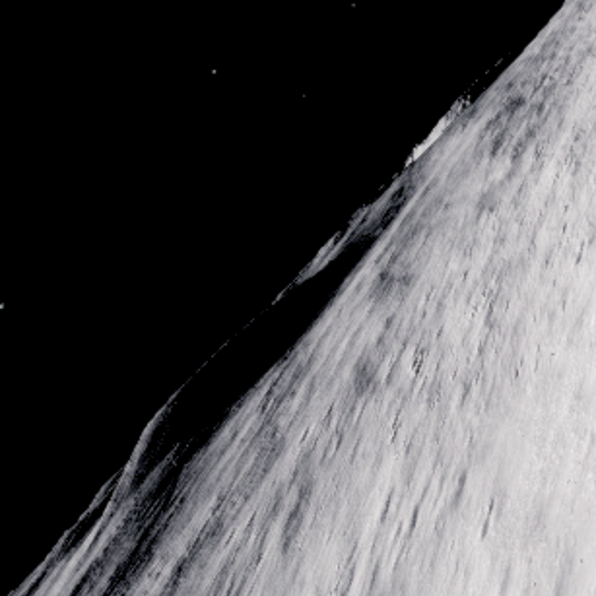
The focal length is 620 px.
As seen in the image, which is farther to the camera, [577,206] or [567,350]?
[577,206]

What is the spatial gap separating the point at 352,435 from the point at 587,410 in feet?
66.2

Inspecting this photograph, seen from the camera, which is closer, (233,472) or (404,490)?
(404,490)

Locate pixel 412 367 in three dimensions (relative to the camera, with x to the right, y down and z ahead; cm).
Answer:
(506, 293, 2645)

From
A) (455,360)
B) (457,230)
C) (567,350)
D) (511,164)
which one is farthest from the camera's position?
(457,230)

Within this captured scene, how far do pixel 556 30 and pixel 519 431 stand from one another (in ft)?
210

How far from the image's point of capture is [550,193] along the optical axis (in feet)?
68.2

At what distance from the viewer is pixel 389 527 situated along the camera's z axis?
1901cm

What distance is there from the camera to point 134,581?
59260 mm

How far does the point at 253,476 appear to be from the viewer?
45967 millimetres

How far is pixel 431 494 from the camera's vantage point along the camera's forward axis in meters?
16.7

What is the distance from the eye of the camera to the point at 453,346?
22.4m

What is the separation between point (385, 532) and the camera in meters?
19.1

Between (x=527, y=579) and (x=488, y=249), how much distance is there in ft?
57.5

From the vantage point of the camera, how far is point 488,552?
38.4 feet

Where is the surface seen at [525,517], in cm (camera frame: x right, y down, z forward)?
(406, 385, 1082)

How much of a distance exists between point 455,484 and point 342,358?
2844 cm

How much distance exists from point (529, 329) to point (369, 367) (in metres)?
19.4

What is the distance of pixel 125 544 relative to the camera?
74.4 m

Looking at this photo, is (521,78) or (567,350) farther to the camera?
(521,78)

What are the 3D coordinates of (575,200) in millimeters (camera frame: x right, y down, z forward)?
(8352, -2903, 17358)

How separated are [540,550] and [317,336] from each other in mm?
53565

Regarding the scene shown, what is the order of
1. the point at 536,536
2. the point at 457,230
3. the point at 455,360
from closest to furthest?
1. the point at 536,536
2. the point at 455,360
3. the point at 457,230
